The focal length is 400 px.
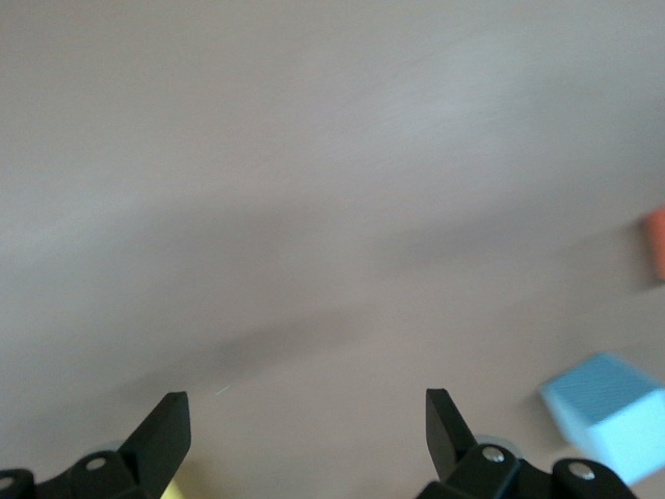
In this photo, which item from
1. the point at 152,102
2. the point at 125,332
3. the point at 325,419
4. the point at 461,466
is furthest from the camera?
the point at 325,419

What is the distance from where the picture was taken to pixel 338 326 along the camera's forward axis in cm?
32.2

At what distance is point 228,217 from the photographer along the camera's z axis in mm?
300

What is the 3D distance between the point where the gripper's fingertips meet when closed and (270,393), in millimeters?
180

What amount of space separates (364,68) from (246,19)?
0.087 metres

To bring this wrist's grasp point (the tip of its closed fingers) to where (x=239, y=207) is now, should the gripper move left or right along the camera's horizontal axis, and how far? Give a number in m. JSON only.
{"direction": "left", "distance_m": 0.060}

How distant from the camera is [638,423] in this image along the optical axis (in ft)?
0.968

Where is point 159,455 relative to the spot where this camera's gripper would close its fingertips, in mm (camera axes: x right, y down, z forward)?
(-43, 3, -41)

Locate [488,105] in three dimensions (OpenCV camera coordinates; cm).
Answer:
(11.3, -10.7, 29.5)

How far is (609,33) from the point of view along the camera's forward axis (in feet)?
0.952

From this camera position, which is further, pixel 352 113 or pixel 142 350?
pixel 142 350

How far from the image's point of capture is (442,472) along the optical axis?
12.5 cm

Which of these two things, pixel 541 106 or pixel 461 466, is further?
pixel 541 106

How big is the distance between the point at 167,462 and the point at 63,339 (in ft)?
0.780

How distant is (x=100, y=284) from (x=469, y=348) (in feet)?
0.973

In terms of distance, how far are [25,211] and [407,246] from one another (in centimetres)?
28.4

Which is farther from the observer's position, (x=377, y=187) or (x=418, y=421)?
(x=418, y=421)

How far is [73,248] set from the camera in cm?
29.7

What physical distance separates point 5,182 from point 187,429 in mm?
256

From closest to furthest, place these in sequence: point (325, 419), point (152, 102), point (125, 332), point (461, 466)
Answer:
1. point (461, 466)
2. point (152, 102)
3. point (125, 332)
4. point (325, 419)

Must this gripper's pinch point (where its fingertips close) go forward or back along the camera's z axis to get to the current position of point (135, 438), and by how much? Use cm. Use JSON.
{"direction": "back", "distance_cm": 4.8}

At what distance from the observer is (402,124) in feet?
0.964

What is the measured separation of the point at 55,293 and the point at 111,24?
0.198 m

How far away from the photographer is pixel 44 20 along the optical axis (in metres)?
0.268

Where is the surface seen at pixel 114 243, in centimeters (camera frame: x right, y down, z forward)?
(-16.5, -0.5, 29.8)

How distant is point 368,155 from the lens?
0.973ft

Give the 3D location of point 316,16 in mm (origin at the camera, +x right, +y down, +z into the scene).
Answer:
(-13, -163, 276)
